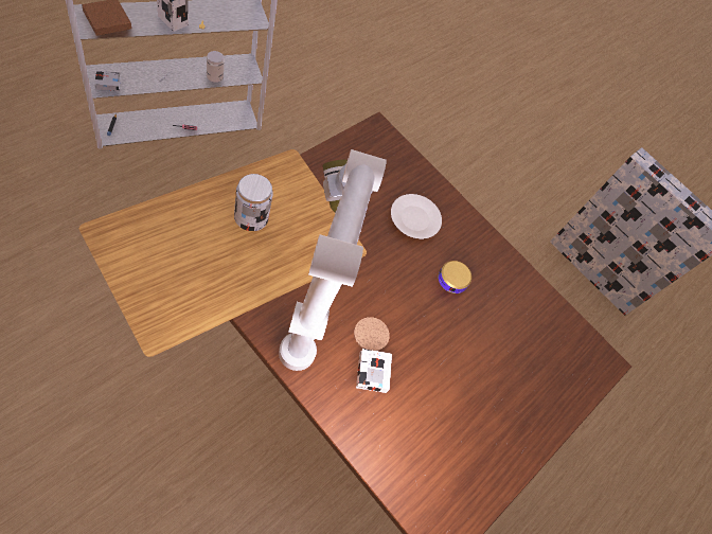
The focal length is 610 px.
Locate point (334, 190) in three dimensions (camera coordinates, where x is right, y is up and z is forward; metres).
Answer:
(-0.045, 0.161, 1.289)

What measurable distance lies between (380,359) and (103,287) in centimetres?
137.5

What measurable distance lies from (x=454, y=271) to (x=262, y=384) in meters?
1.023

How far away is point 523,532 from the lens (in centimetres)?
225.7

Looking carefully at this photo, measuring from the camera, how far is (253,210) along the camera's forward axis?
1.487 m

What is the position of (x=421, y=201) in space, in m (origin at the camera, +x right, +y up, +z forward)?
(0.184, 0.184, 1.730)

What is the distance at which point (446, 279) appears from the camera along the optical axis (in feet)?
5.232

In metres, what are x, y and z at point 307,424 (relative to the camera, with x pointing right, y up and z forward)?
(-0.178, -0.583, 2.276)

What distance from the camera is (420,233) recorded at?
167.7 cm

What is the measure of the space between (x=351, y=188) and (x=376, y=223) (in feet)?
1.957

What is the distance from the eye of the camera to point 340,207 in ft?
3.414

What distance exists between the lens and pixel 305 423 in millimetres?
2276

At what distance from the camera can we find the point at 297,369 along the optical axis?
1412 millimetres

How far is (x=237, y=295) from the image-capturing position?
148.3 centimetres

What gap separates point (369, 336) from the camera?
150.2 centimetres

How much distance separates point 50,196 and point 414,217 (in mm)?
1609

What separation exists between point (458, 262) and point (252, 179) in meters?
0.576

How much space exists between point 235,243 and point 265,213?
11.0 cm
